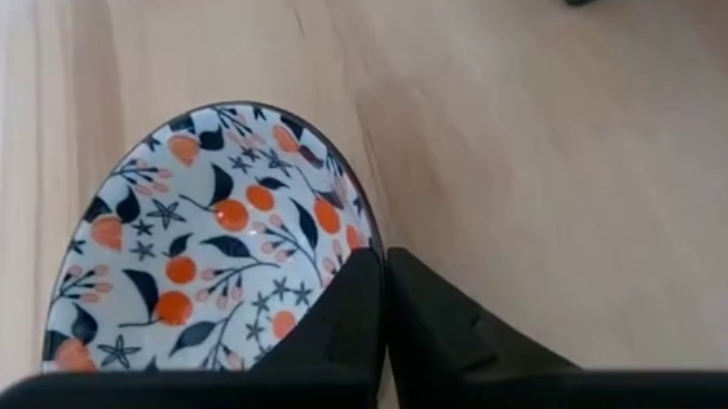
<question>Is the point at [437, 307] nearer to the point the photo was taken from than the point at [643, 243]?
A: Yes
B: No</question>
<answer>A</answer>
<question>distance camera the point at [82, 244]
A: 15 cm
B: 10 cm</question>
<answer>A</answer>
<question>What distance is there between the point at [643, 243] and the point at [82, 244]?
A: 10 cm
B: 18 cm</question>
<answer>B</answer>
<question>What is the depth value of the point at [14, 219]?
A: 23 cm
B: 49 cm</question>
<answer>A</answer>
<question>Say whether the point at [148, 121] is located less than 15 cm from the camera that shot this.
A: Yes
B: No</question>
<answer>B</answer>
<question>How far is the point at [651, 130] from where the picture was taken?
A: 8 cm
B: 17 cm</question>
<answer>B</answer>
